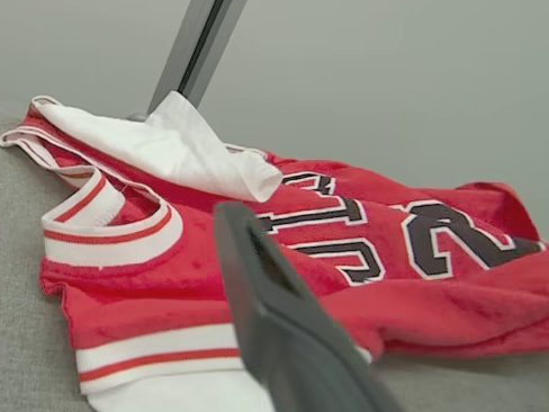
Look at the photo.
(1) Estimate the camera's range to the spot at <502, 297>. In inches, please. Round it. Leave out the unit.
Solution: 12
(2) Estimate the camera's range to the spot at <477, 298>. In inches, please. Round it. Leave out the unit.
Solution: 12
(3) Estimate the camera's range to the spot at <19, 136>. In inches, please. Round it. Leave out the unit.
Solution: 13
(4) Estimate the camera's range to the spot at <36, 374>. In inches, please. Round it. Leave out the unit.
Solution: 8
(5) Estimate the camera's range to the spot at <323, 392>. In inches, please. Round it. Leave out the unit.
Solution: 3
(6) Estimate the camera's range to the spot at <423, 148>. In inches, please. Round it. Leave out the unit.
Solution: 36
